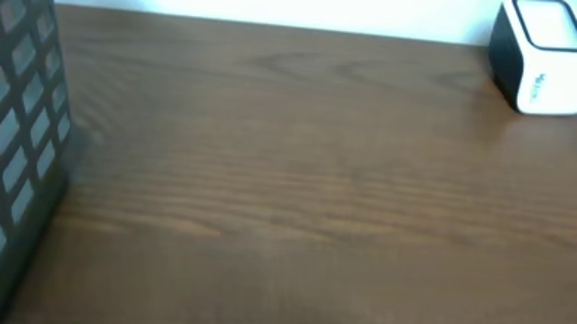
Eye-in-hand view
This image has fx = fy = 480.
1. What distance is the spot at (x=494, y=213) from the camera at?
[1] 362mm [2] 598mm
1
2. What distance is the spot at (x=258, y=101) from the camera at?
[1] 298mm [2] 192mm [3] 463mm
3
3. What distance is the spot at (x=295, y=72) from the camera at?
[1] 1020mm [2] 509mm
2
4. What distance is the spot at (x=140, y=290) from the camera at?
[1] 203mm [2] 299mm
2
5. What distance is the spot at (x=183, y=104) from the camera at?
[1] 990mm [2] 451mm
2
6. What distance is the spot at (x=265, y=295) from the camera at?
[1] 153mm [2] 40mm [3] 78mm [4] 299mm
4
